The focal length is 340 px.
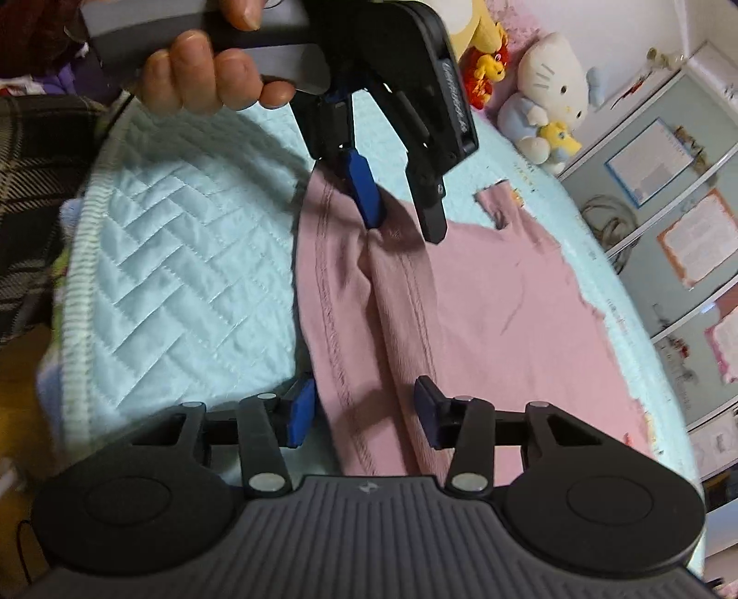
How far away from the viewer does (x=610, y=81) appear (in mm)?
1428

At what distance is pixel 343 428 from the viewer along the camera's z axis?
0.145m

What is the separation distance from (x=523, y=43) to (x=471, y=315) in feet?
4.598

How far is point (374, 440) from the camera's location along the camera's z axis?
14.6cm

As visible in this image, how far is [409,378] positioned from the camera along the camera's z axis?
0.165m

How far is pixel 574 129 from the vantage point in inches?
46.98

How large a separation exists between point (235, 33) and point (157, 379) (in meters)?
0.148

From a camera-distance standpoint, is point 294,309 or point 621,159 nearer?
point 294,309

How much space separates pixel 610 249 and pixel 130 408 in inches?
103.64

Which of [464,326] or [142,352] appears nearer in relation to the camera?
[142,352]

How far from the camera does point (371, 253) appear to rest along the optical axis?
212mm

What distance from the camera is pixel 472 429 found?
0.076 m

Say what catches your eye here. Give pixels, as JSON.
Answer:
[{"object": "plaid sleeve", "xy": [32, 194]}]

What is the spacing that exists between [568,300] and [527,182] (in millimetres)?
537

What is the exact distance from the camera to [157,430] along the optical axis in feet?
0.232

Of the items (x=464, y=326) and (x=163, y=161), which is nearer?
(x=163, y=161)

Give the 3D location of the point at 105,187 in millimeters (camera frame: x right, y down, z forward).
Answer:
(-141, -61, 135)

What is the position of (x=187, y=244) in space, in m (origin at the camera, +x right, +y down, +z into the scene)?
(-0.089, -0.028, 0.149)
